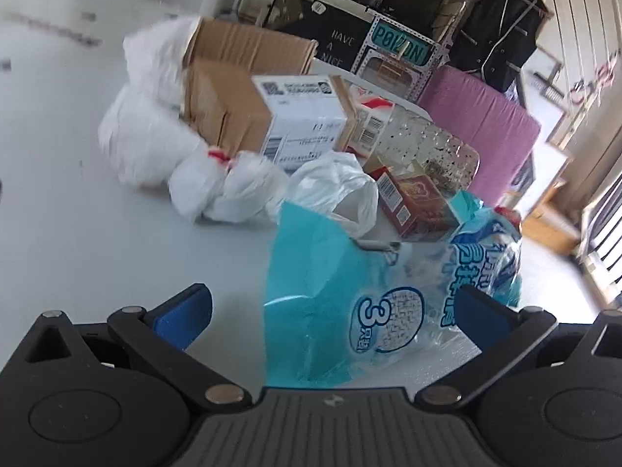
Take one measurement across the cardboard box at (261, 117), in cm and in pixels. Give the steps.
Physical size ≈ 13.2 cm
Edge pixels: (186, 108), (352, 129)
Size in pixels = sqrt((352 - 186)^2 + (129 - 108)^2) = 167 px
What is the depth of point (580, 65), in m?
1.806
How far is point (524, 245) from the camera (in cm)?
234.7
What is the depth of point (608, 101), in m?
2.259
